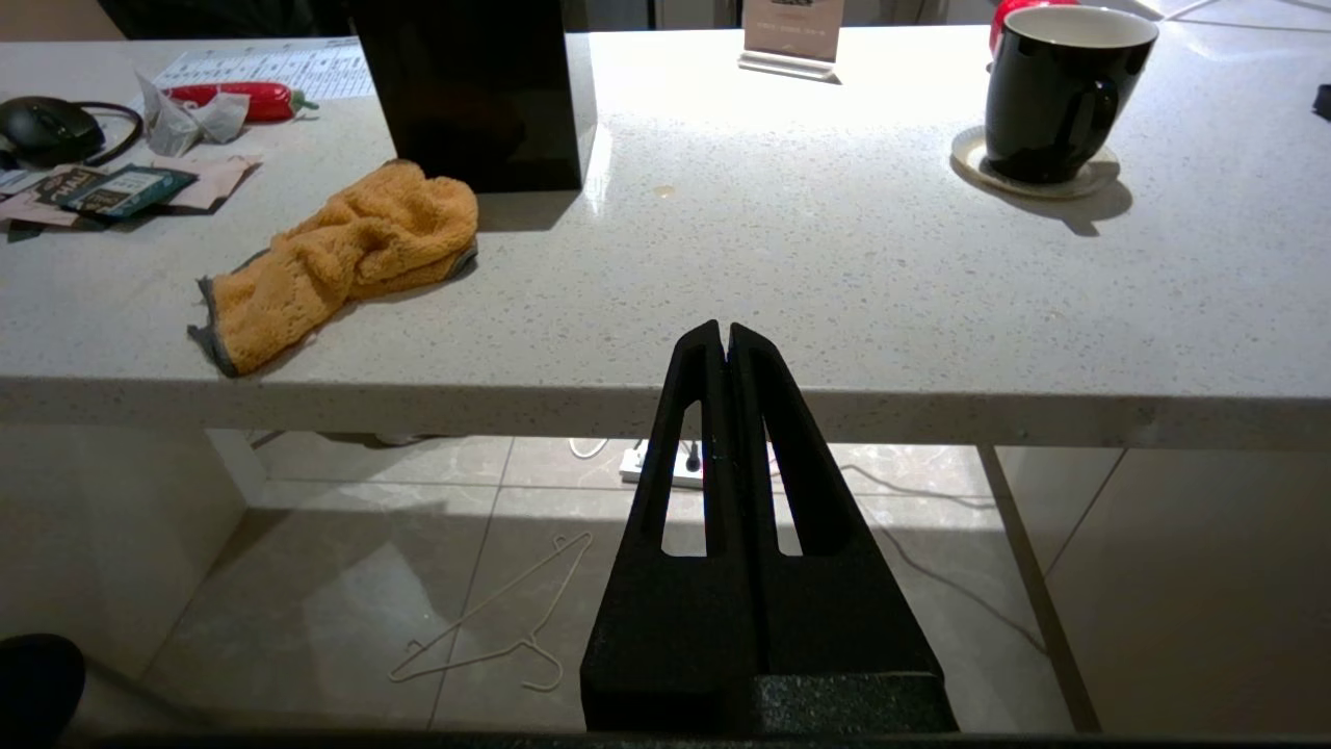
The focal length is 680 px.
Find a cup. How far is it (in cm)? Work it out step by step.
Location: (1060, 87)
Edges: (989, 75), (1120, 110)
Span in the image = √((1120 − 989)² + (110 − 75)²) = 136 px
Physical span ≈ 8.2 cm
Depth = focal length × physical span ÷ span in the image = 680 × 8.2 ÷ 136 = 41.0 cm
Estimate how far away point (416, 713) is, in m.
0.999
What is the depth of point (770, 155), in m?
0.514
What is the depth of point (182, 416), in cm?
33.3
